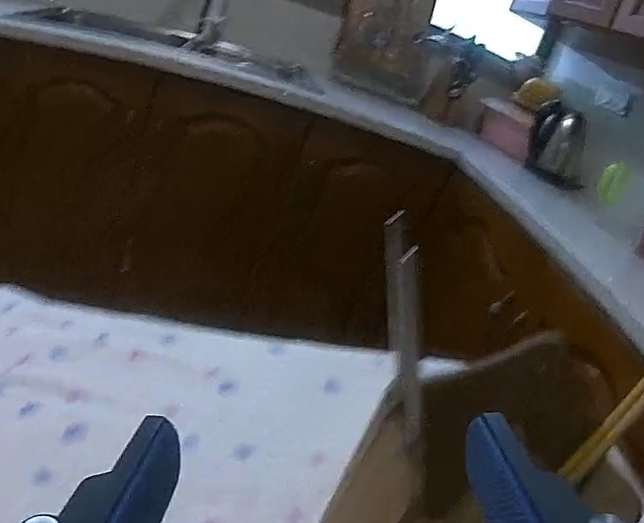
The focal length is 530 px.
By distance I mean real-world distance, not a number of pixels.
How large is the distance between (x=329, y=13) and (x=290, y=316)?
36.97 inches

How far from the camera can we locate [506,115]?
1.511m

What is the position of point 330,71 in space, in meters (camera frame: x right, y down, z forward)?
(0.025, -0.600, 1.588)

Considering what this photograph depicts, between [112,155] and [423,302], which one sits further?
[423,302]

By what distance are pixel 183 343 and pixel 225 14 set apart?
1.354m

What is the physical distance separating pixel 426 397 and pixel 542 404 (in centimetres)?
5.5

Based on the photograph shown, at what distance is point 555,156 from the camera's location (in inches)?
53.17

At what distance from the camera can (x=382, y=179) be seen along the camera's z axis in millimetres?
1218

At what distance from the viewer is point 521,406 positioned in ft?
0.680

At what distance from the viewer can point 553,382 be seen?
0.206 metres

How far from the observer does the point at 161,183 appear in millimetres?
1135

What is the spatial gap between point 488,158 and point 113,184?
910 mm

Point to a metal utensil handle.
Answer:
(406, 335)

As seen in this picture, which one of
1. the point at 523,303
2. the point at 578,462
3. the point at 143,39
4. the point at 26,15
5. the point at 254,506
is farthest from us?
the point at 143,39

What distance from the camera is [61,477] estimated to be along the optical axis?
0.250 meters

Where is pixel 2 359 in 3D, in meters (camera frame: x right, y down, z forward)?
(-0.216, 0.064, 0.304)

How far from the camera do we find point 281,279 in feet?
4.277

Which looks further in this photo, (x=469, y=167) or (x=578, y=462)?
(x=469, y=167)

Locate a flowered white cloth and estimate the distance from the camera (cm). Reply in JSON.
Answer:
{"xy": [111, 386], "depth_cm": 32.6}
